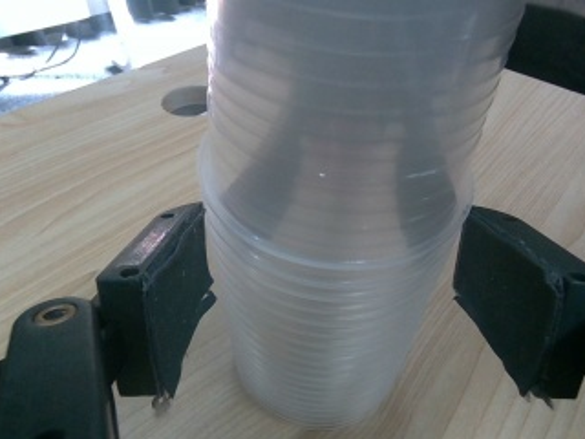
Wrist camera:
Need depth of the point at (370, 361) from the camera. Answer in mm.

About 122 mm from the camera.

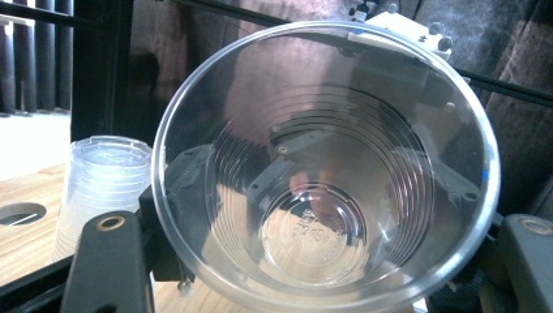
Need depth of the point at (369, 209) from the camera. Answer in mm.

About 121 mm from the camera.

